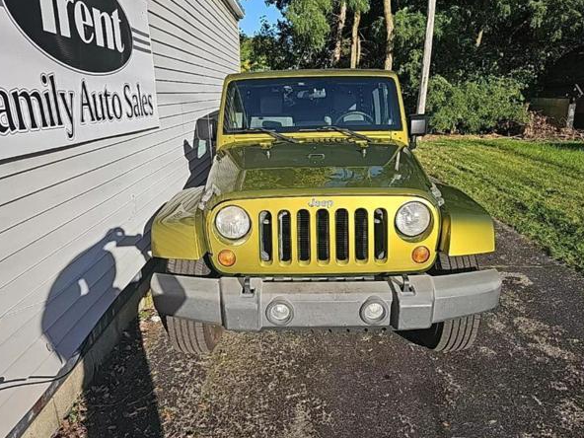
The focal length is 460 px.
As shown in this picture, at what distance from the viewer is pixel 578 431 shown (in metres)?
2.53

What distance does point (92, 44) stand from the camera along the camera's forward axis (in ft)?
10.9

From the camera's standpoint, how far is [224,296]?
2606mm

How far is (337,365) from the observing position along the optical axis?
3158 mm

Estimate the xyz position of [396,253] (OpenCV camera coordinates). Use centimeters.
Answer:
(61, 20, 266)

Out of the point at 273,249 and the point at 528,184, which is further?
the point at 528,184

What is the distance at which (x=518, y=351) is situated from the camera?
3.30 meters

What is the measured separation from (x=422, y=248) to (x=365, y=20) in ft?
78.0

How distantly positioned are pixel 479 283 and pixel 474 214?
0.42 m

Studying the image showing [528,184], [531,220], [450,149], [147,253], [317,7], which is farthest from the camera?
[317,7]

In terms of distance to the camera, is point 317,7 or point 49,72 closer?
point 49,72

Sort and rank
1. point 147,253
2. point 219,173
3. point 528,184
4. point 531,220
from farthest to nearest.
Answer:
point 528,184 > point 531,220 > point 147,253 > point 219,173

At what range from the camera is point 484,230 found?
2.72 metres

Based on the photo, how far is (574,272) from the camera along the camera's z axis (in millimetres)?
4602

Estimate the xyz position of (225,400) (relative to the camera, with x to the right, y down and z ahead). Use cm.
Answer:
(-41, 112, 283)

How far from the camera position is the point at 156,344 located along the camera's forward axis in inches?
136

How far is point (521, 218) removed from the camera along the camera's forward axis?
21.0ft

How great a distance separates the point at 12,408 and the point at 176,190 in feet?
12.2

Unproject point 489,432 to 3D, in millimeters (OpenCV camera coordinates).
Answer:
(1104, 1192, 2544)

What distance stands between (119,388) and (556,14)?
19311 mm

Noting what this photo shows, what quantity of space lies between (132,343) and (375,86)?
9.66 ft

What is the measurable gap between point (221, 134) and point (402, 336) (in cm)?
227

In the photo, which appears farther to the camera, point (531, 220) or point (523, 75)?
point (523, 75)
